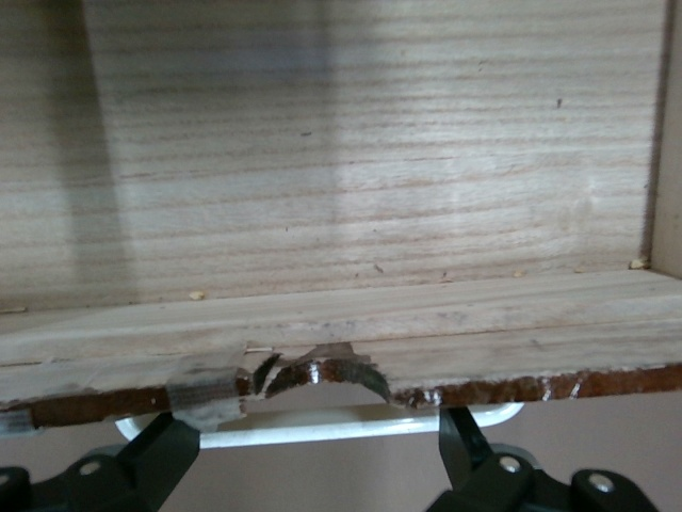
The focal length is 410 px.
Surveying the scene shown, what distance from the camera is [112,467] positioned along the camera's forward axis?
0.335 feet

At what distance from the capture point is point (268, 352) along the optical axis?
13.1cm

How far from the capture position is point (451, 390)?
11.2cm

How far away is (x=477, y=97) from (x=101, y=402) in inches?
7.41

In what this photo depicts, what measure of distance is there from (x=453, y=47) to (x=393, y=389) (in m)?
0.154

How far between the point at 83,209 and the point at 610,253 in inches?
10.06

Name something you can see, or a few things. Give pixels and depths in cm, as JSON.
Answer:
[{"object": "white U-shaped bar handle", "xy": [320, 424], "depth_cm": 17.4}]

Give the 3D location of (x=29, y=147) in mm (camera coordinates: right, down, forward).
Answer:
(-139, -50, 181)

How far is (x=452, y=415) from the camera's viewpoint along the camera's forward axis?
0.136 m

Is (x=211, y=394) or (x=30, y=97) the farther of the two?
(x=30, y=97)

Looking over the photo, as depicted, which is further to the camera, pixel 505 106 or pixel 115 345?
pixel 505 106

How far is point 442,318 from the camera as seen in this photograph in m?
0.154

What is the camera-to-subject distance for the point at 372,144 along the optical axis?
19.1 cm

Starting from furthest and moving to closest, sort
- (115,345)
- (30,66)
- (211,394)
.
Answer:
(30,66) → (115,345) → (211,394)

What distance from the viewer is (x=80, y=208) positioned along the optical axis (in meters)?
0.188

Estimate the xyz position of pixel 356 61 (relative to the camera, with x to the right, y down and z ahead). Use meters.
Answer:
(0.005, -0.089, 0.183)

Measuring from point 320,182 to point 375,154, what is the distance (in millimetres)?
29

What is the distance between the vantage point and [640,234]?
0.206 m
